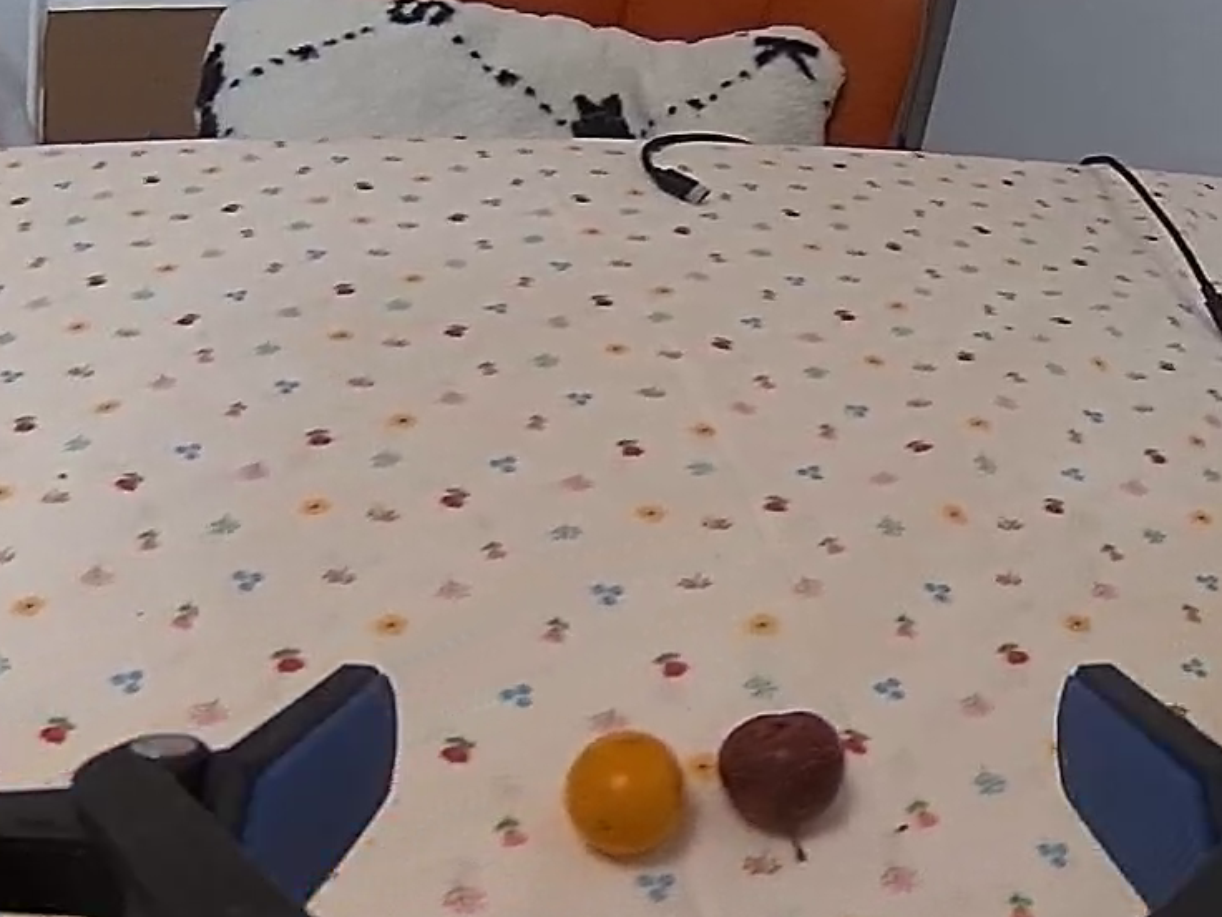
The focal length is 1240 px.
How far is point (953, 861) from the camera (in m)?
0.246
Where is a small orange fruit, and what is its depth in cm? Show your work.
Position in the image: (621, 791)
Edge pixels: (565, 794), (684, 794)
Apparent span = 684 - 565 = 119 px
True span ≈ 2.3 cm
Depth = focal length × true span / apparent span = 1240 × 2.3 / 119 = 24.0 cm
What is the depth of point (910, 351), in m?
0.431
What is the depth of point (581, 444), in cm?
35.3
